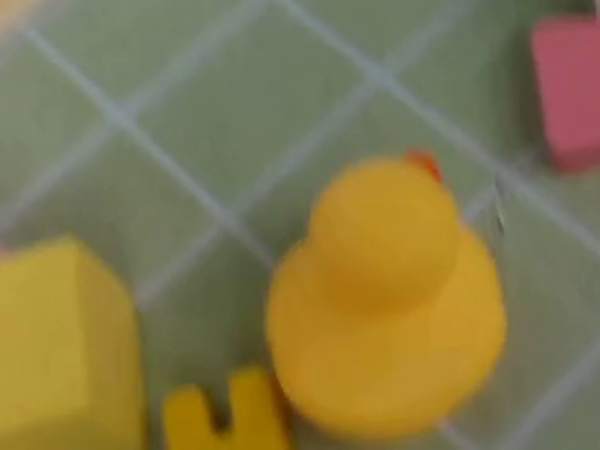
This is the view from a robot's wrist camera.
(1) How broad is the yellow duck at <384, 304>? In cm, please.
Solution: 4.9 cm wide.
